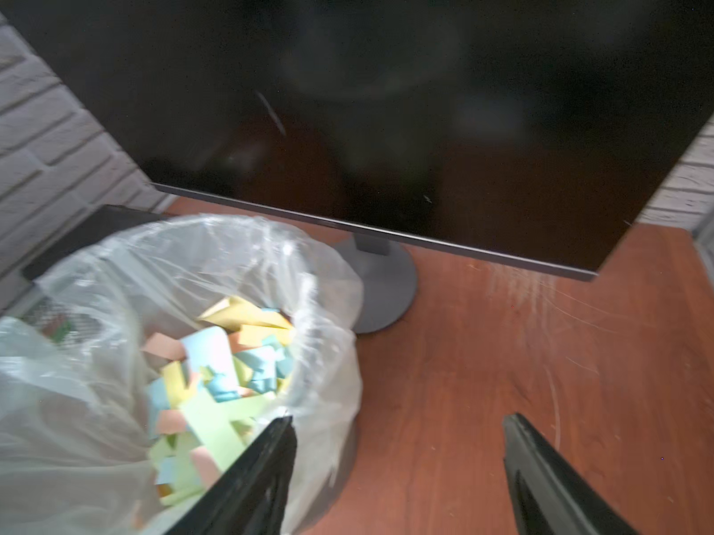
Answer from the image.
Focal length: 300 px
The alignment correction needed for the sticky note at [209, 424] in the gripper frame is 0.17 m left and 0.15 m down.
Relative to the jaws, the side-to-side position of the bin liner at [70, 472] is 0.25 m left.
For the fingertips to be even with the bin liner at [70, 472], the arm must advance 0.07 m.
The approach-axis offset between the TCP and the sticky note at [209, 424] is 0.11 m.
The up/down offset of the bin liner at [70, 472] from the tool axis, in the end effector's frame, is 0.14 m down.
